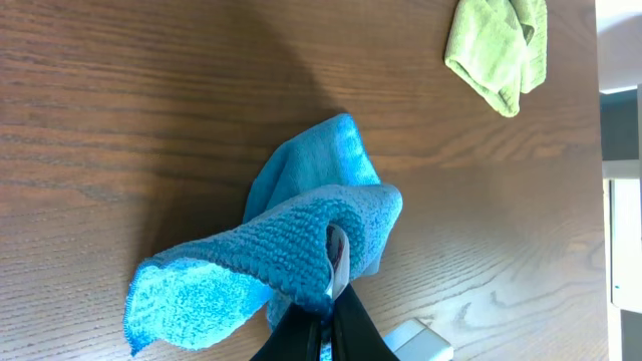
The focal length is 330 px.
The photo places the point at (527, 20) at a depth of 16 inches.
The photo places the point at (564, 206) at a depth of 22 inches.
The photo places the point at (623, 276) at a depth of 114 inches.
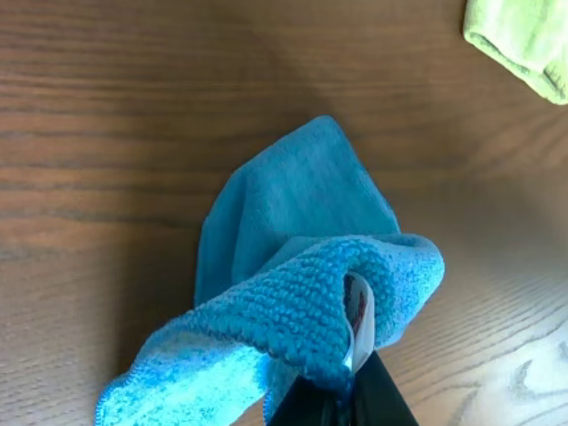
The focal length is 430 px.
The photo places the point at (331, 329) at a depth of 3 inches.
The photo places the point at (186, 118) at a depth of 11 inches.
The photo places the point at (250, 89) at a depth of 11 inches.
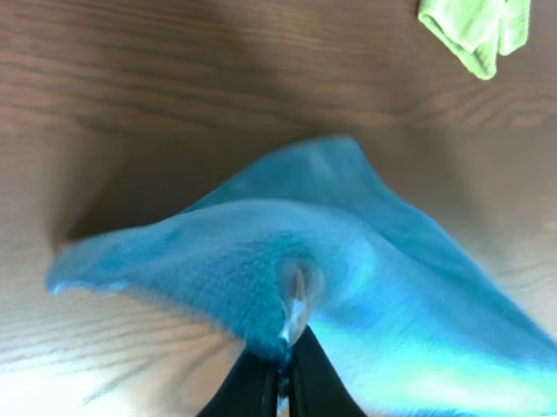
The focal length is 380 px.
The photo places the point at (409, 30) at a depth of 17 inches.
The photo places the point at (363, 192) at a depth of 16 inches.
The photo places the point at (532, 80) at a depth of 23 inches.
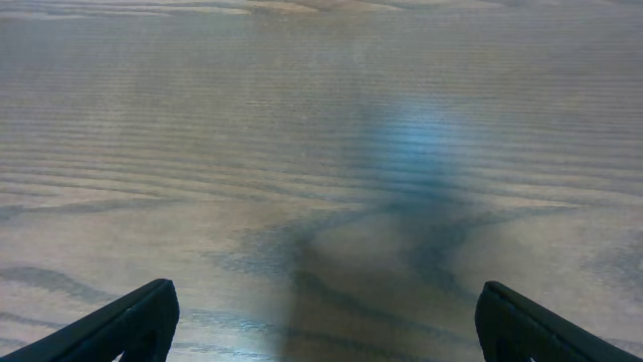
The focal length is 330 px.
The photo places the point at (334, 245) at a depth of 8 inches.
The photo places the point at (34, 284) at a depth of 8 inches.
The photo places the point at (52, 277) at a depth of 8 inches.
